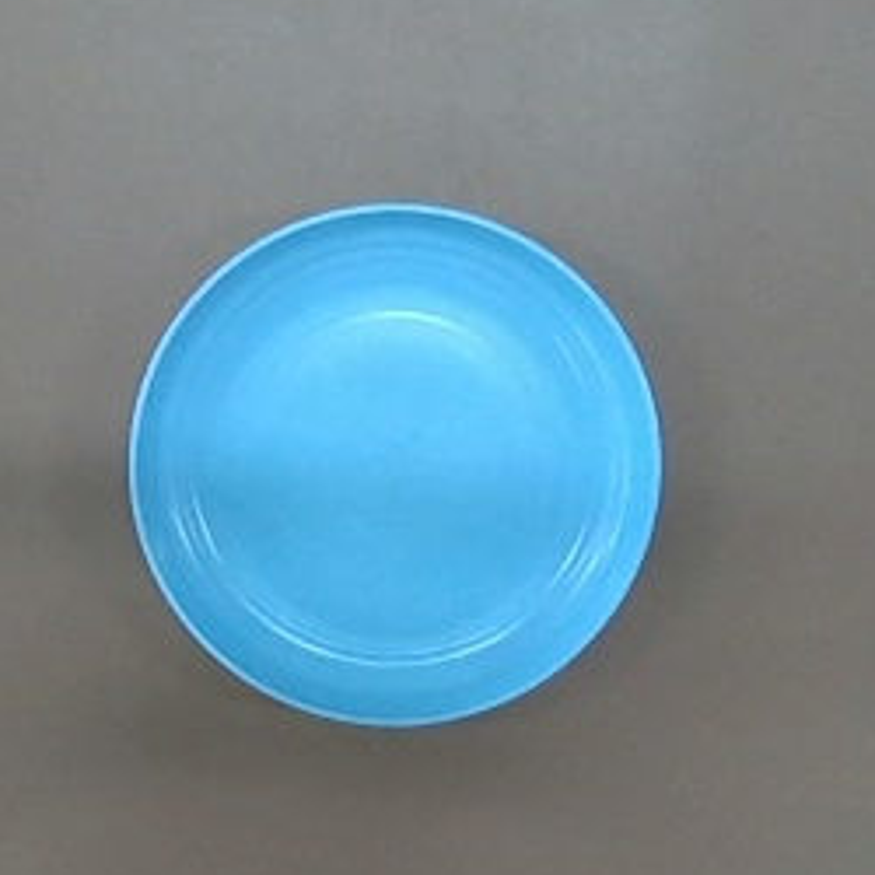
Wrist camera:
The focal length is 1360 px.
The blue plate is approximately 0.196 m in width.
